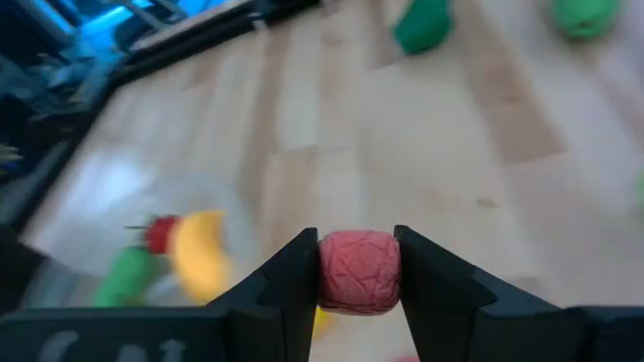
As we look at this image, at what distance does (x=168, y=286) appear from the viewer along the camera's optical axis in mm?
267

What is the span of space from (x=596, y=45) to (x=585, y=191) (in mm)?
138

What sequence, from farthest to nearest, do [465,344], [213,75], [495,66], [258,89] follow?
[213,75]
[258,89]
[495,66]
[465,344]

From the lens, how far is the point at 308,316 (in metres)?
0.083

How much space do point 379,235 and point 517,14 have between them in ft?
1.055

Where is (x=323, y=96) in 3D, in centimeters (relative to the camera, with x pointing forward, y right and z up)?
(35.2, 0.1, 8.9)

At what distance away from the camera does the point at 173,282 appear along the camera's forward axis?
267 millimetres

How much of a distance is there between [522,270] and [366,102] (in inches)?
7.79

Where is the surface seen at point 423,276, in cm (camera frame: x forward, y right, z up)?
(8.0, 2.5, -2.3)

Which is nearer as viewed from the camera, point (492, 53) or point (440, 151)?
point (440, 151)

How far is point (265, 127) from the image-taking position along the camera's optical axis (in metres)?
0.361

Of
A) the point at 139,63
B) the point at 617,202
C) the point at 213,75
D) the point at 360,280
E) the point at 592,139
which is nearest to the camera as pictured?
the point at 360,280

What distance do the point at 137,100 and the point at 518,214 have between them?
1.925 ft

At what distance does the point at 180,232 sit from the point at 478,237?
0.682ft

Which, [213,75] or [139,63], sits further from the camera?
[139,63]

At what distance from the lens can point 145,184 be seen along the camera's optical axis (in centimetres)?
38.9

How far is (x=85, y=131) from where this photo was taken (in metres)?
0.554

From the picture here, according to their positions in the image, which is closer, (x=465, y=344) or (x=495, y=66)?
(x=465, y=344)

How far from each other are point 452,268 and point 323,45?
39.6 centimetres

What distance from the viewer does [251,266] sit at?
202mm

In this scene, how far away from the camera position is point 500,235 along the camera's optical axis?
0.196 m

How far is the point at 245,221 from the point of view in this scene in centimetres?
22.8

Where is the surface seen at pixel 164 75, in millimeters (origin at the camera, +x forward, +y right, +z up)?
(582, -277, 186)
